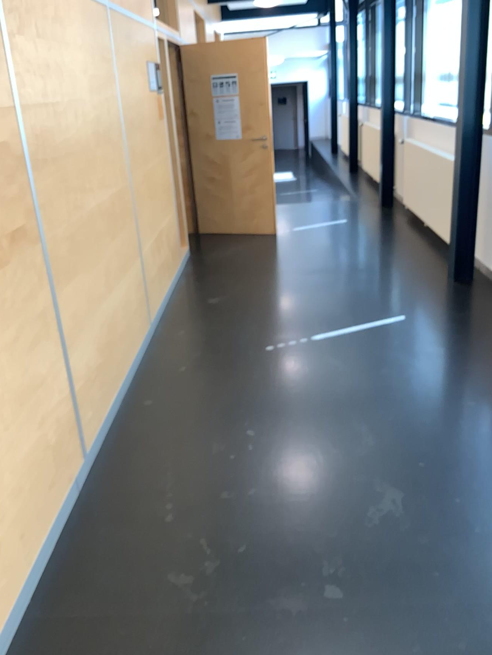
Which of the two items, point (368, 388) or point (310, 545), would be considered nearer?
point (310, 545)

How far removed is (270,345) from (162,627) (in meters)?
2.24

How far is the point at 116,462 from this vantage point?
283 centimetres

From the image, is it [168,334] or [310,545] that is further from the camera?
[168,334]

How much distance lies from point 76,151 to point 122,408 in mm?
1349

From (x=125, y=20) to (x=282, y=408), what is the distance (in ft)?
8.98

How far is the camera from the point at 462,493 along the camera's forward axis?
8.05 ft

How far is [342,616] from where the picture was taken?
6.35 feet

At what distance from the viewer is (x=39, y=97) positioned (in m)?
2.39

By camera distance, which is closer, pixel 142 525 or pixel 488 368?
pixel 142 525

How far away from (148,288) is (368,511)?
8.44 ft

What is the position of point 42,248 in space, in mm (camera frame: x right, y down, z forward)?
(-775, -301, 2337)

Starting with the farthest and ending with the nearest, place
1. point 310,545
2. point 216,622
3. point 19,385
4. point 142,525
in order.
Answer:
point 142,525 → point 310,545 → point 19,385 → point 216,622

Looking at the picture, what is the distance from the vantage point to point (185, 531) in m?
2.36

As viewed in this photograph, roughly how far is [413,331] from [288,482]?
1845 millimetres

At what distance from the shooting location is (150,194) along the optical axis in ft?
15.6

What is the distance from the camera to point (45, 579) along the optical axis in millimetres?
2186

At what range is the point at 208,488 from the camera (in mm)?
2603

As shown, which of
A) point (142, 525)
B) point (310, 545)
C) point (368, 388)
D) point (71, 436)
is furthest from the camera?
point (368, 388)

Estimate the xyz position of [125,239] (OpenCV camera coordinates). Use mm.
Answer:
(-745, -541, 3786)

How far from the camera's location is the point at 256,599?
6.64 ft

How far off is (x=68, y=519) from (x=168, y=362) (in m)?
1.48

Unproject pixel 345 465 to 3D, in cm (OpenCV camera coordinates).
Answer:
(43, 60, 269)
